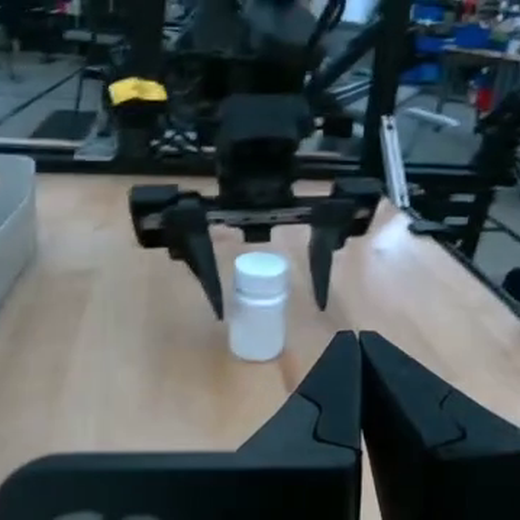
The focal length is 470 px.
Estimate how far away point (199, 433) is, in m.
0.28
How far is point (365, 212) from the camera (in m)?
0.37
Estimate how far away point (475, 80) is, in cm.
420.4
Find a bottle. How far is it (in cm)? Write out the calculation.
Location: (262, 268)
Edges: (255, 361), (261, 253)
Apparent span = sqrt((261 - 255)^2 + (361 - 253)^2) = 108 px
Actual span ≈ 8.1 cm
Depth = focal length * actual span / apparent span = 470 * 8.1 / 108 = 35.2 cm
